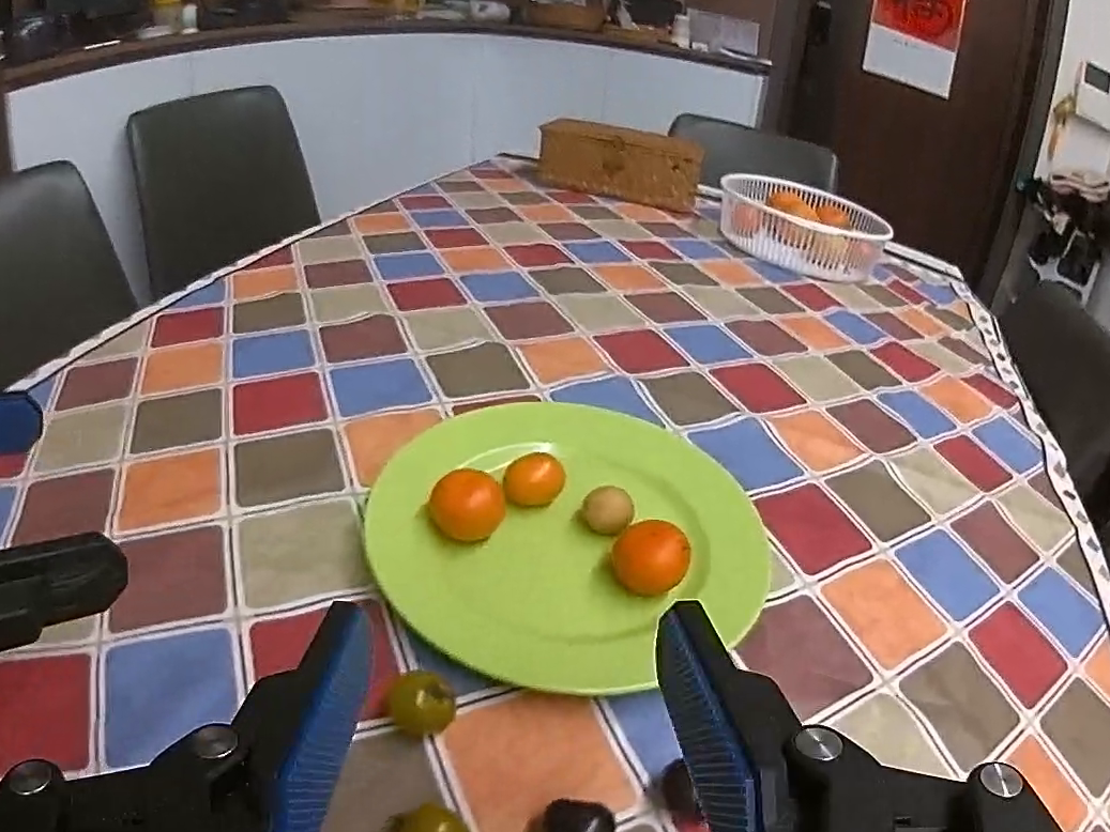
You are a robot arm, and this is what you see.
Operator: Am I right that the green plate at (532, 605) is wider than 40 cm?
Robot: nope
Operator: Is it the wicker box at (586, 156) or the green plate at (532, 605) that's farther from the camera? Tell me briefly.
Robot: The wicker box is more distant.
